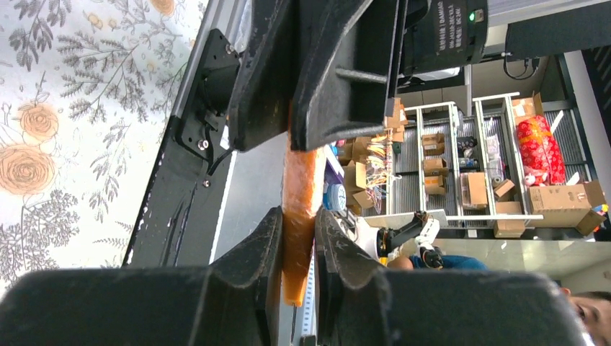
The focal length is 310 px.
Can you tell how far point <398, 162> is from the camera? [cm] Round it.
375 cm

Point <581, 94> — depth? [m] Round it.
3.36 m

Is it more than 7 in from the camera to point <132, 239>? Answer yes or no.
yes

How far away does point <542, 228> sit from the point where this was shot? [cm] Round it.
334 cm

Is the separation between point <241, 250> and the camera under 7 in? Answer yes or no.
yes

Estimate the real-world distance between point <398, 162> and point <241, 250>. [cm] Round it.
383 cm

